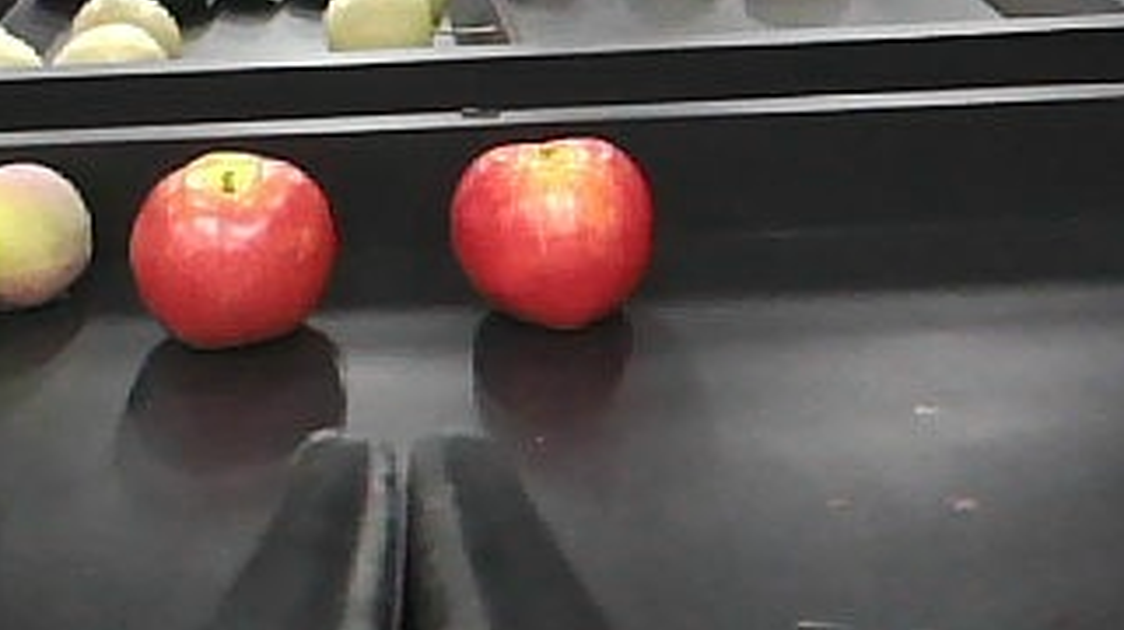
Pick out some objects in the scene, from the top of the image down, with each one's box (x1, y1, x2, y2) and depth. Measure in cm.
red apple: [452, 136, 655, 329]; 79.9 cm
red apple: [130, 150, 340, 350]; 79.5 cm

